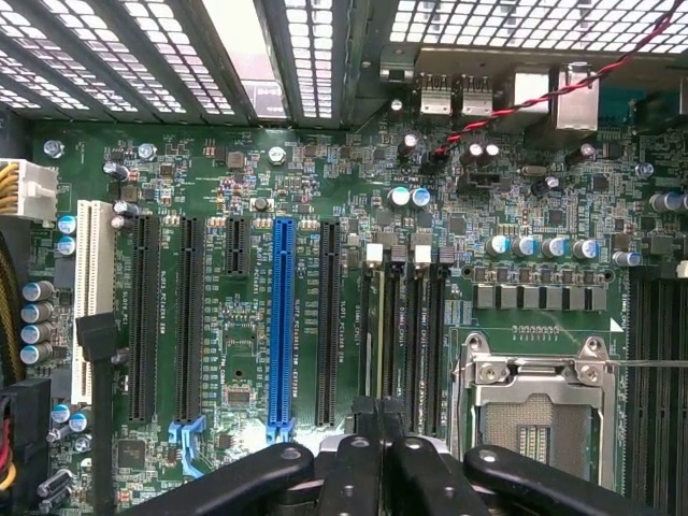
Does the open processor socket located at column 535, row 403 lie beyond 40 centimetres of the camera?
No.
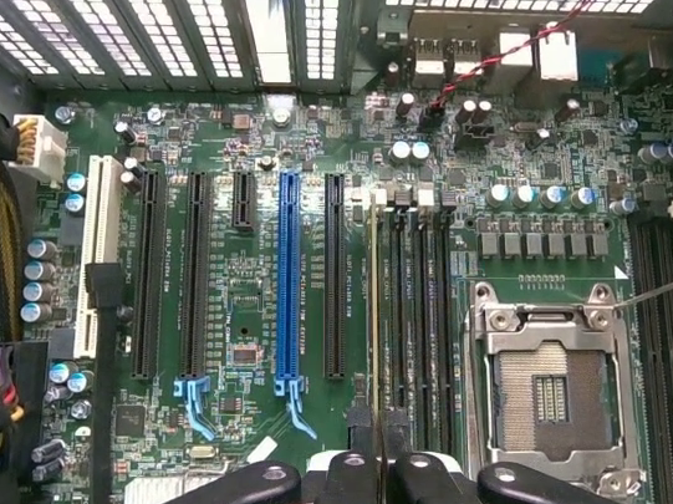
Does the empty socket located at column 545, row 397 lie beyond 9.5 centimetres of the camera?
Yes.
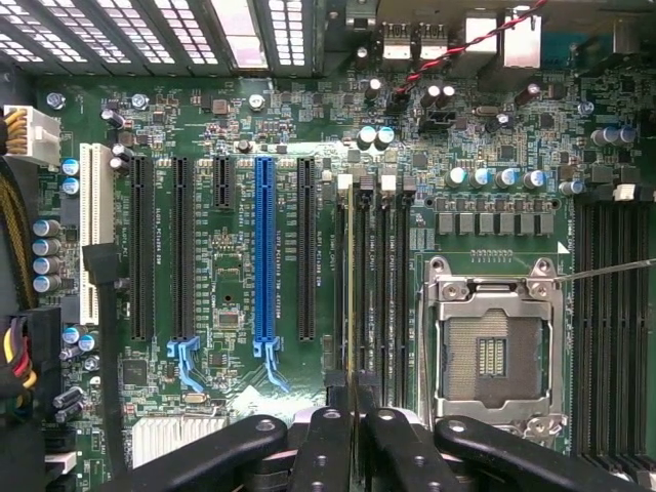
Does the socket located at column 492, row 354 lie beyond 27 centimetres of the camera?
No.
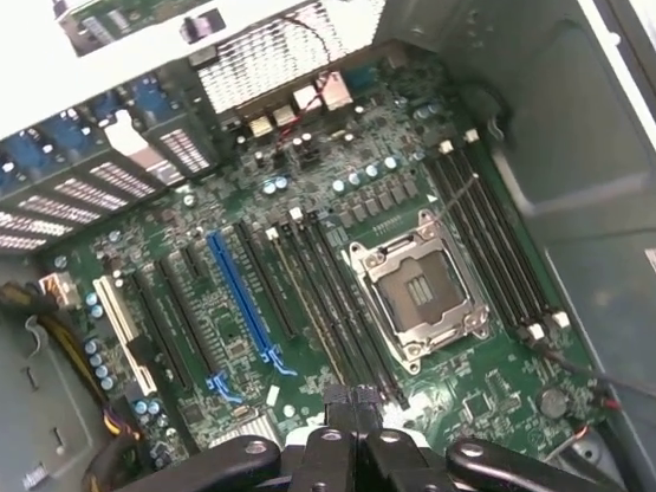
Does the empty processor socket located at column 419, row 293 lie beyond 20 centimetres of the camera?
Yes.
